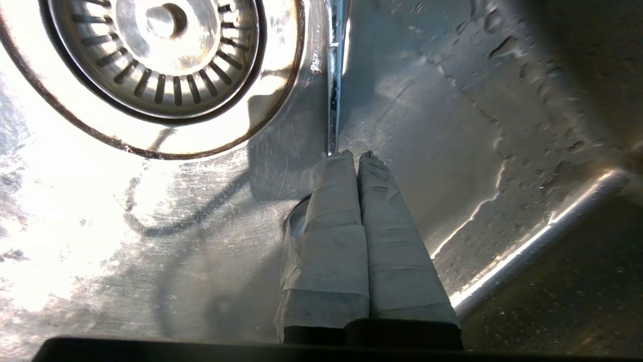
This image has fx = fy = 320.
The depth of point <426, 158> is 17.9 centimeters.
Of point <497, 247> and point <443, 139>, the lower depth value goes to point <443, 139>.
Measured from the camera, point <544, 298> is 19.6 centimeters away.
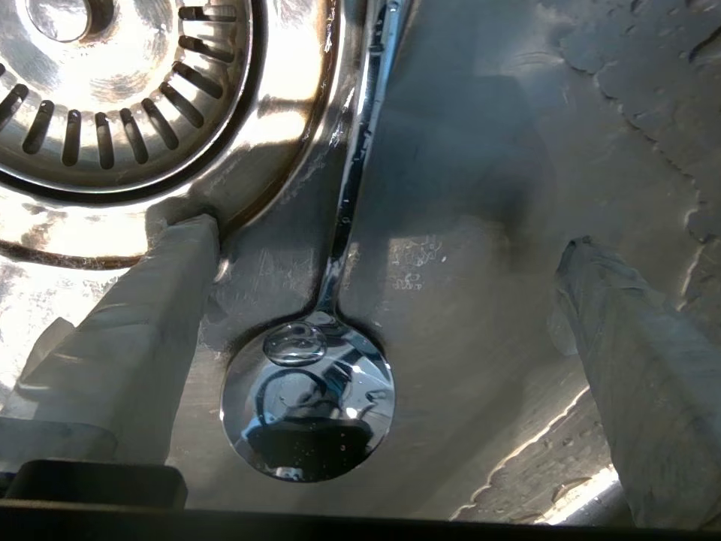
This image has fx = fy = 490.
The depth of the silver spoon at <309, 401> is 15.1 centimeters.
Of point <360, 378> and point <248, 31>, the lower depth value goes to point <248, 31>.
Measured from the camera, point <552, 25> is 11.9 centimeters away.
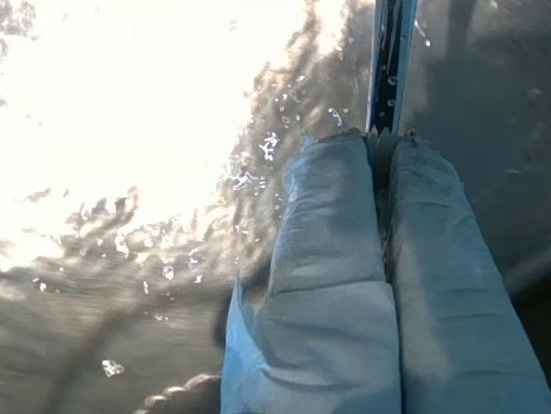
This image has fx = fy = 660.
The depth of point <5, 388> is 33.1 centimeters.
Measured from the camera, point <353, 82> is 30.9 centimeters away.
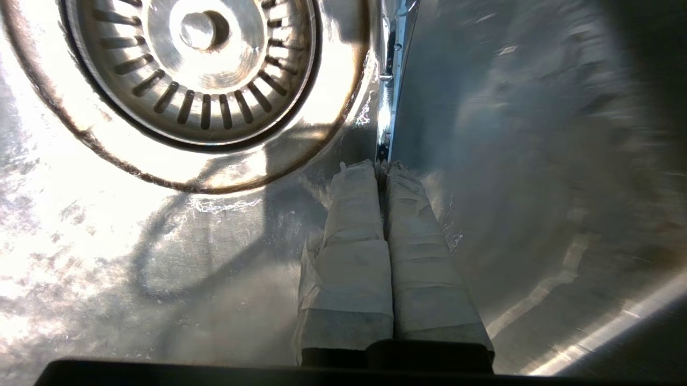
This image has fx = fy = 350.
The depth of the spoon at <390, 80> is 13.1 centimeters.
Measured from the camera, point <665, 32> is 12.2 centimeters away.
